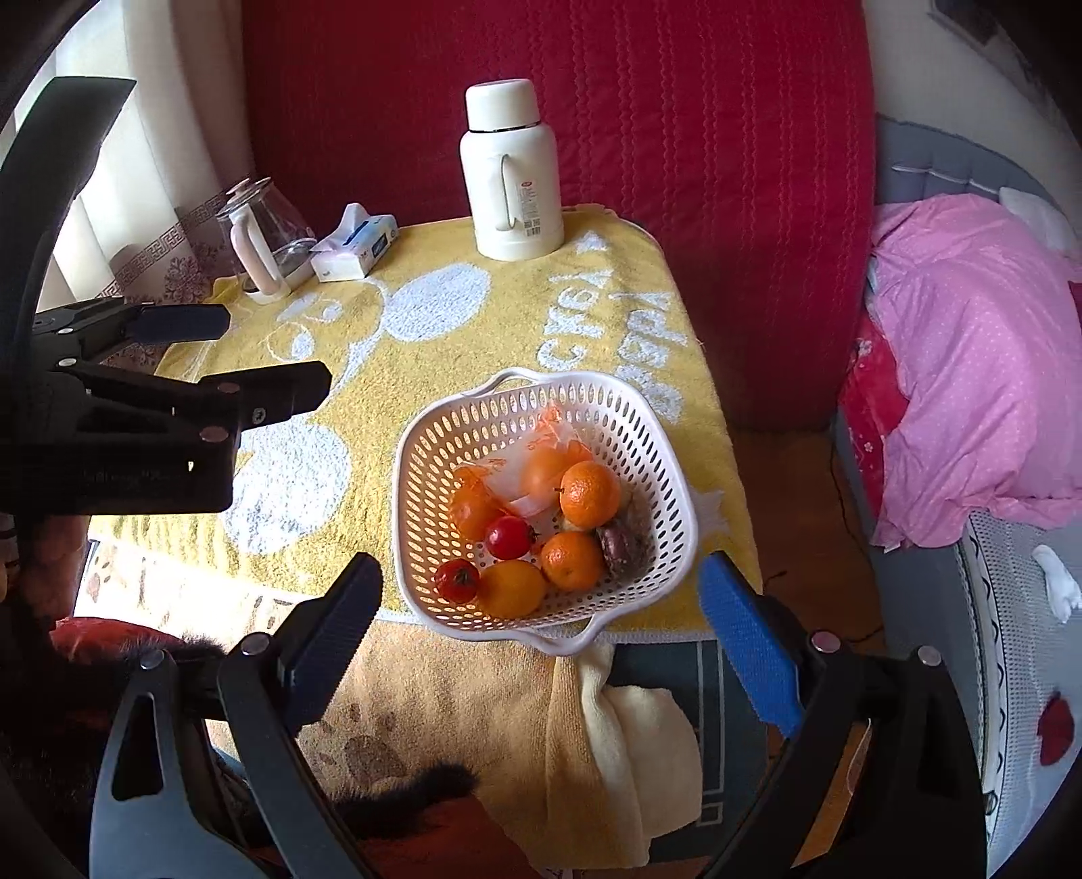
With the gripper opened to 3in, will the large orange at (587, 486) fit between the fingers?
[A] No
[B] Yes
B
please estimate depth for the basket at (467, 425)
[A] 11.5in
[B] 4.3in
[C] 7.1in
A
